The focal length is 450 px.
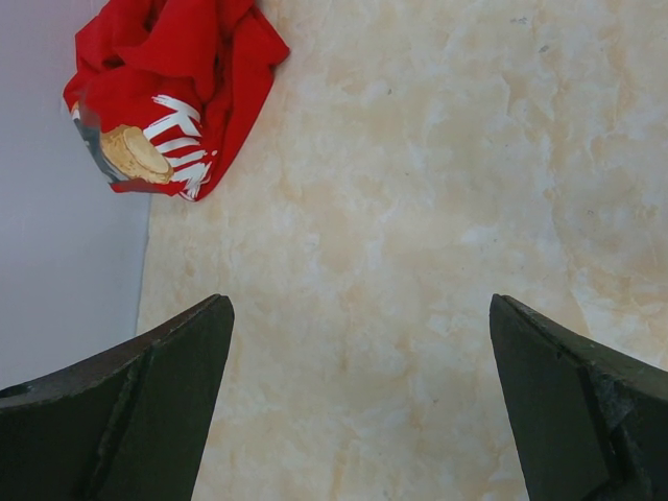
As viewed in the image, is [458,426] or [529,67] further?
[458,426]

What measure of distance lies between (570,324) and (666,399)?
0.21 meters

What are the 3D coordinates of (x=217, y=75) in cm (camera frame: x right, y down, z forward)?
(-10.2, -15.4, 40.1)

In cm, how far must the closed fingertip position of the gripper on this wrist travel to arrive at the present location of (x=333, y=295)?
21.9

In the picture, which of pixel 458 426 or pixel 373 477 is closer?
pixel 458 426

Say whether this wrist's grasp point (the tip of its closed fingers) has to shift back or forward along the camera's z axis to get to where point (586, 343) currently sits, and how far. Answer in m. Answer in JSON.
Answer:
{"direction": "back", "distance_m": 0.050}

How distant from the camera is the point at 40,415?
6.3 centimetres

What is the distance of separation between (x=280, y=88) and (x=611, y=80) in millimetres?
265

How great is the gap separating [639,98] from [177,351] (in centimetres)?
25.8

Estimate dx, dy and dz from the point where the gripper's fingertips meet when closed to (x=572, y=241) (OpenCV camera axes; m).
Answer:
(0.130, -0.024, 0.104)

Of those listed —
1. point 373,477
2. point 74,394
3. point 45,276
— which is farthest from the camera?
point 45,276

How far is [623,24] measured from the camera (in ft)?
0.77

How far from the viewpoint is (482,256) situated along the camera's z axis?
0.29 meters

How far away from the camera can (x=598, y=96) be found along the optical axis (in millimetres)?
243

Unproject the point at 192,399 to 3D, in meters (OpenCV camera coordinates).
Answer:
(-0.036, 0.038, 0.117)

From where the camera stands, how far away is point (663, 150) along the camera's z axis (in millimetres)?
225

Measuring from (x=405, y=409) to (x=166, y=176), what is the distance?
11.63 inches

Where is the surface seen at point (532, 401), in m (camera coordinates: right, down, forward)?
(0.050, 0.038, 0.110)

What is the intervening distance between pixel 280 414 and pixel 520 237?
263mm

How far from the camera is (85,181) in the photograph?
0.51 m

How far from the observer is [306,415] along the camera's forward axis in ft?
1.27

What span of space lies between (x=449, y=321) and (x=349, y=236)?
0.10 metres

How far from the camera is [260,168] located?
0.42 metres

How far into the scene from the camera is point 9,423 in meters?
0.06

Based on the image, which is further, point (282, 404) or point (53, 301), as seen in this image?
point (53, 301)

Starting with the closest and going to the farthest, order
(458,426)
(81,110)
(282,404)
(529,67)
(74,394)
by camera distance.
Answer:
(74,394) → (529,67) → (458,426) → (282,404) → (81,110)

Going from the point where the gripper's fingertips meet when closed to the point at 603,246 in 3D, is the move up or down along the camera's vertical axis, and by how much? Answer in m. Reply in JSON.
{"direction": "up", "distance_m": 0.021}
